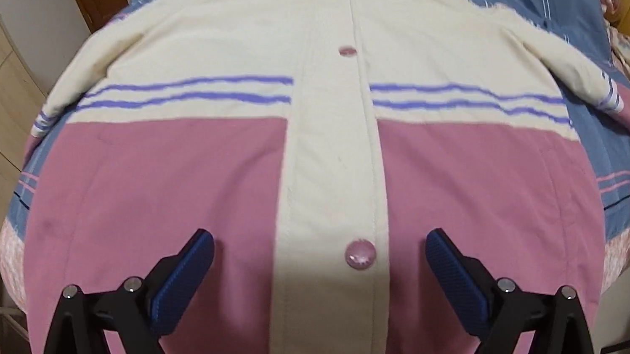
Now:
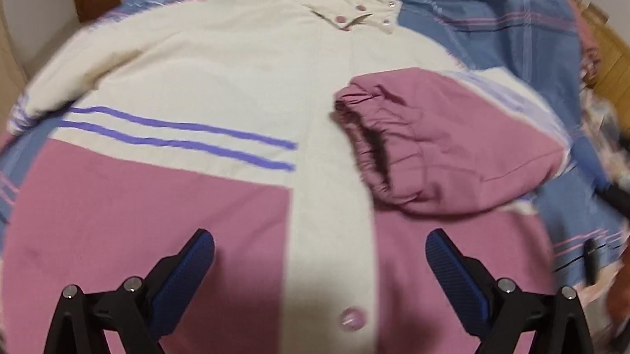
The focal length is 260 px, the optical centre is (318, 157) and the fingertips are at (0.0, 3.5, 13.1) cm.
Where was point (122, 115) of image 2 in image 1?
[128, 87]
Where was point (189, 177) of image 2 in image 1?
[186, 123]
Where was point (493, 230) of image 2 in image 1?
[527, 155]
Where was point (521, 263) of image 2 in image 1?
[563, 197]
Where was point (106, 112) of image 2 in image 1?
[114, 88]
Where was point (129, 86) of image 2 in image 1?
[134, 65]
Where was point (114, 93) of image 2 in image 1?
[121, 73]
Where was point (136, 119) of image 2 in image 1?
[140, 88]
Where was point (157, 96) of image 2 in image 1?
[159, 65]
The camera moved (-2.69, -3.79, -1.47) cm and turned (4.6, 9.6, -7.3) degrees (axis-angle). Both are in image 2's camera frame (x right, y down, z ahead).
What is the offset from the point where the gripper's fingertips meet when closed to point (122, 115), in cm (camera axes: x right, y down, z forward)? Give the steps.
In image 1: (128, 87)
Lens distortion: too large to triangulate
Depth by eye ~ 17.7 cm
Right of the camera ~ -17.1 cm
Down from the camera ~ -3.7 cm
Offset = (right, down, depth) - fingertips = (-17.1, -3.7, 17.7) - (0.0, 3.5, 13.1) = (-17.1, -7.2, 4.6) cm
Would closing now pinch that exact spot? no
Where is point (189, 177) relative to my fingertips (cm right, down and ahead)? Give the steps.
In image 1: (186, 123)
Lens distortion: large, but it has little effect on this depth
Without the rotation = (186, 123) rotated by (-4.6, -9.6, 7.3) degrees = (132, 121)
Shift in x = 132 - 189 = -57 px
Pixels from centre = 132 - 318 = -186 px
Depth = (focal length * move right - pixels from centre * move ahead) / shift = (260 * (-2.69) - (-186) * (-1.47)) / (-57) = (-699.4 - 273.42) / (-57) = -972.82 / (-57) = 17.1 cm
Right of the camera ~ -9.3 cm
Down from the camera ~ 1.4 cm
Offset = (right, down, depth) - fingertips = (-9.3, 1.4, 17.1) - (0.0, 3.5, 13.1) = (-9.3, -2.1, 4.0) cm
Would closing now pinch that exact spot? no
